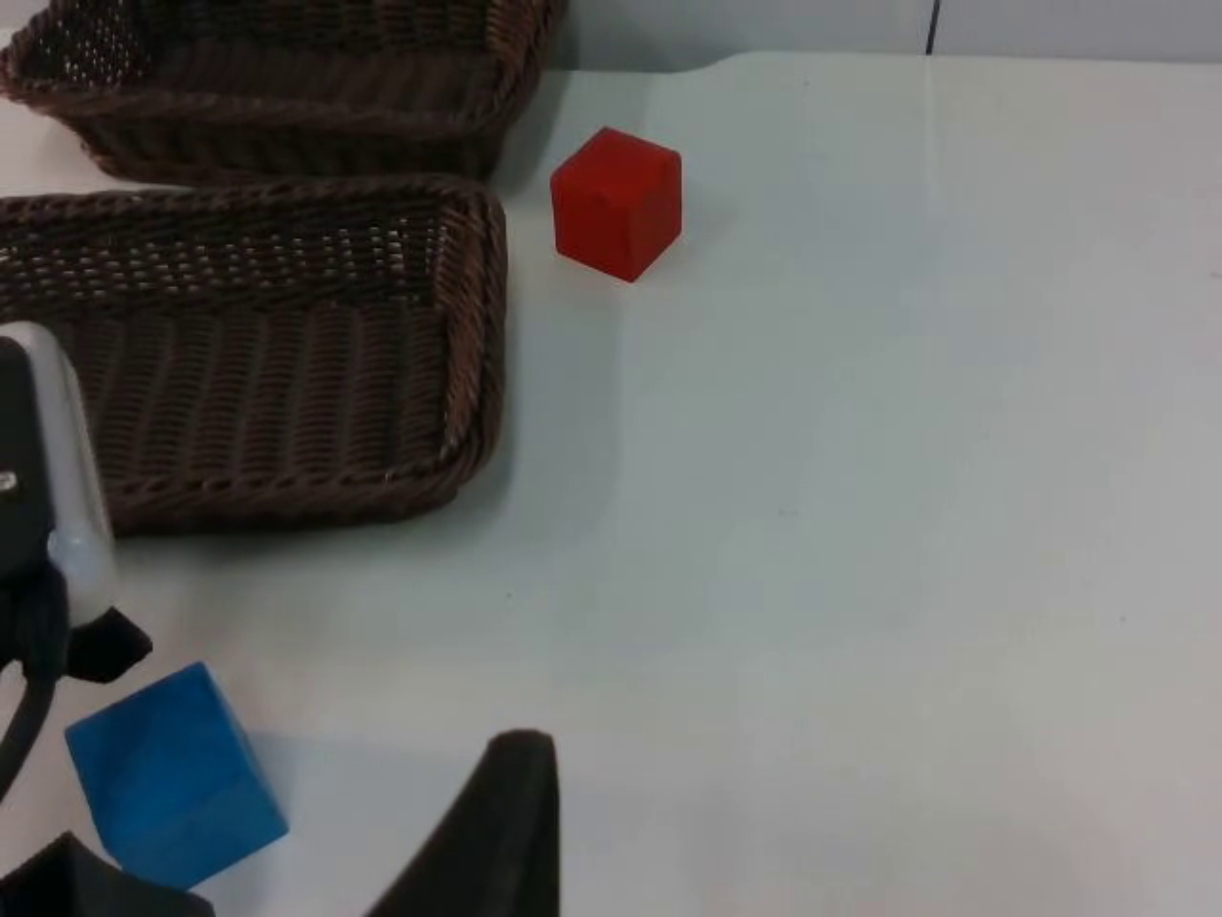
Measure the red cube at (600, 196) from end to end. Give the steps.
True size ≈ 7.4 cm
Opposite edges: (550, 176), (680, 228)
Size in the image = √((680 - 550)² + (228 - 176)²) = 140 px
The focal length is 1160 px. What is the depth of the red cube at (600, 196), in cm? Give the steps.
Distance = focal length × true size / size in the image = 1160 × 7.4 / 140 = 61.3 cm
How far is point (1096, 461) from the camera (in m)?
0.501
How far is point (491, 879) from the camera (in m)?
0.082
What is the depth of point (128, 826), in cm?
36.5
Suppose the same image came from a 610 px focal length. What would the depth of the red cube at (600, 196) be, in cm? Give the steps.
Distance = focal length × true size / size in the image = 610 × 7.4 / 140 = 32.2 cm
